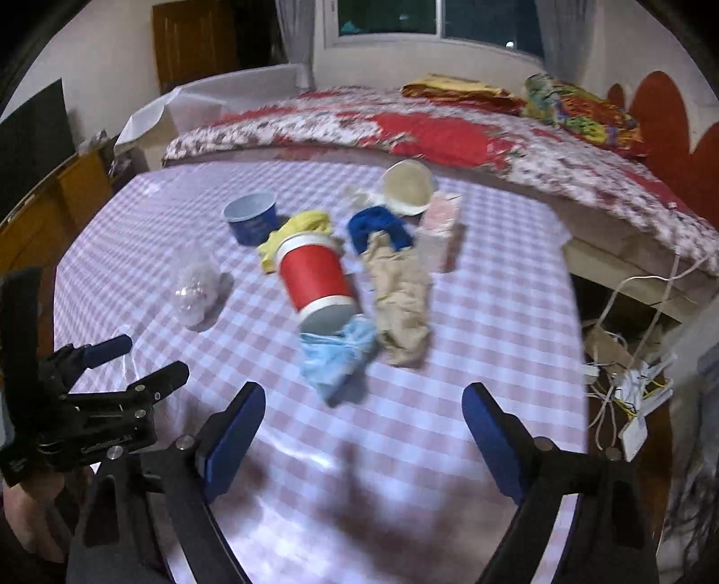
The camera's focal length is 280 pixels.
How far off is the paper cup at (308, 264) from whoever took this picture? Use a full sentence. Looking through the camera, the paper cup at (308, 264) is about 22.7 cm away.
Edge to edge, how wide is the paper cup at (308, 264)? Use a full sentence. The paper cup at (308, 264) is roughly 5.0 cm across.
